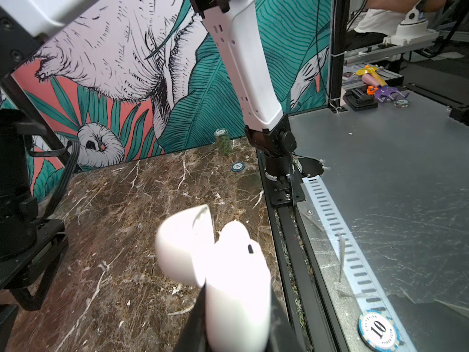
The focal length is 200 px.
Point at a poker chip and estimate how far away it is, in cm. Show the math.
Pixel: (378, 329)
Edges: (369, 347), (387, 317)
Apparent size = √((387 - 369)² + (347 - 317)²) = 35 px
True size ≈ 4.0 cm
Distance from the camera = focal length × true size / apparent size = 200 × 4.0 / 35 = 22.9 cm
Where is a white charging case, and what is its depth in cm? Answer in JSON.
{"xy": [236, 283], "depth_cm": 5.9}
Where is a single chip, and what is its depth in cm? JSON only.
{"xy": [238, 166], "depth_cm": 57.0}
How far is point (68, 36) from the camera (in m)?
0.594
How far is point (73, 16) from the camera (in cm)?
16.2
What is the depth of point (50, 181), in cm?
73.7
